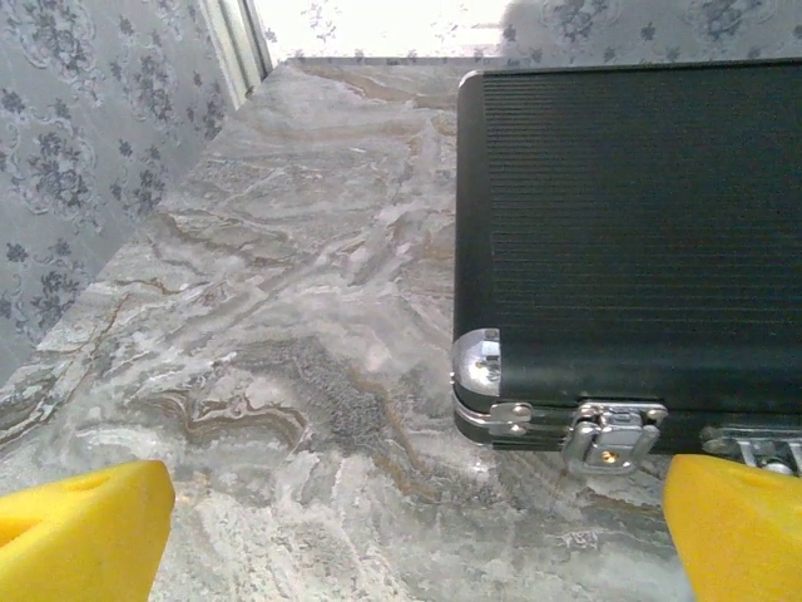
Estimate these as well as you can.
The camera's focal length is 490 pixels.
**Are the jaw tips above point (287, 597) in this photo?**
yes

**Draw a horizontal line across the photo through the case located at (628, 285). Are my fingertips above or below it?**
below

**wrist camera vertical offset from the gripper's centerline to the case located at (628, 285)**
up: 0.7 centimetres

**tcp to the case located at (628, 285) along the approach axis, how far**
approximately 8.1 centimetres

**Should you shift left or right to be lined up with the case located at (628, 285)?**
right

